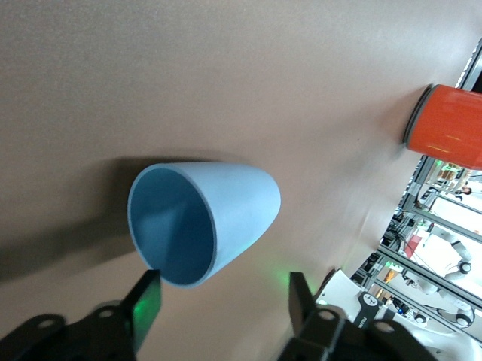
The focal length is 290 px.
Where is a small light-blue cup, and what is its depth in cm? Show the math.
Location: (196, 214)
Edges: (129, 224), (270, 224)
Apparent size = 270 - 129 = 141 px
True size: about 10.5 cm
Distance = focal length * true size / apparent size = 290 * 10.5 / 141 = 21.6 cm
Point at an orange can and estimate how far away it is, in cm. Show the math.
Location: (444, 129)
Edges: (440, 160), (458, 90)
Apparent size = sqrt((458 - 440)^2 + (160 - 90)^2) = 72 px
True size: about 17.9 cm
Distance = focal length * true size / apparent size = 290 * 17.9 / 72 = 72.1 cm
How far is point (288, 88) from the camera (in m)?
0.282
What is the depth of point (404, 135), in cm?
79.6
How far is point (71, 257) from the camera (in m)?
0.181
